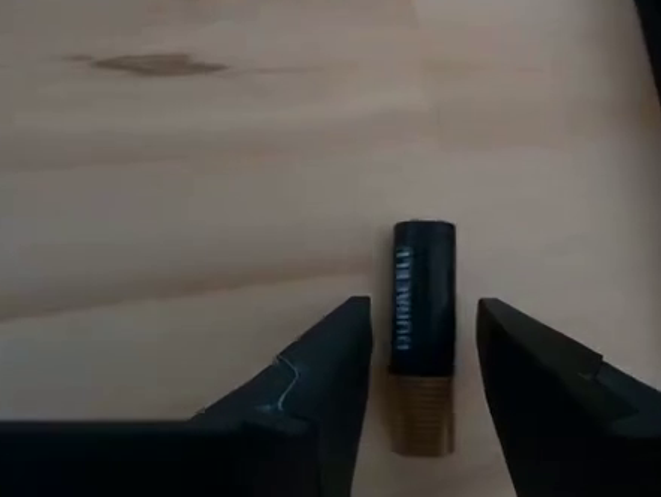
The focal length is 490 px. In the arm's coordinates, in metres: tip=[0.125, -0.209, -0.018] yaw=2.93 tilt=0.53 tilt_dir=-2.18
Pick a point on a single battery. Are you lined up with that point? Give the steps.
Single battery: pixel (420, 331)
Spot straight below the gripper: (425, 311)
Offset right in the image ~ -0.004 m
Offset up in the image ~ -0.004 m
Image right, in the arm's axes = (cos(yaw), sin(yaw)) = (cos(2.93), sin(2.93)) = (-0.978, 0.210)
Image up, in the arm's axes = (-sin(yaw), cos(yaw)) = (-0.210, -0.978)
Move = offset right * image right + offset up * image up = -0.004 * (-0.978, 0.210) + (-0.004) * (-0.210, -0.978) = (0.005, 0.003) m
New position = tip + move = (0.125, -0.209) + (0.005, 0.003) = (0.130, -0.206) m
Distance to move = sqrt(0.005**2 + 0.003**2) = 0.006 m
Lined up (within 0.02 m)? 0.006 < 0.02, so yes
